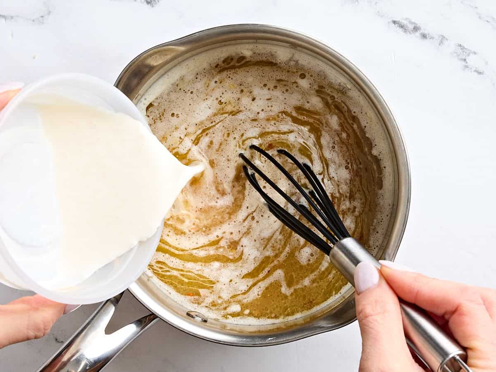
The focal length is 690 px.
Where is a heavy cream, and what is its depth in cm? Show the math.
Position in the image: (104, 184)
Endpoints: (101, 266), (106, 110)
Size in pixels = sqrt((106 - 101)**2 + (266 - 110)**2) = 156 px
True size ~ 8.2 cm
Distance from the camera = focal length * true size / size in pixels = 690 * 8.2 / 156 = 36.3 cm
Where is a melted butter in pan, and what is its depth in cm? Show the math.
Position in the image: (233, 214)
Endpoints: (245, 321), (275, 55)
Size in pixels = sqrt((275 - 245)**2 + (321 - 55)**2) = 268 px
True size ~ 17.3 cm
Distance from the camera = focal length * true size / size in pixels = 690 * 17.3 / 268 = 44.5 cm
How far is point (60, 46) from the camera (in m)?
0.438
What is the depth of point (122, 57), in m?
0.438
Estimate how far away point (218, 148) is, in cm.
44.9
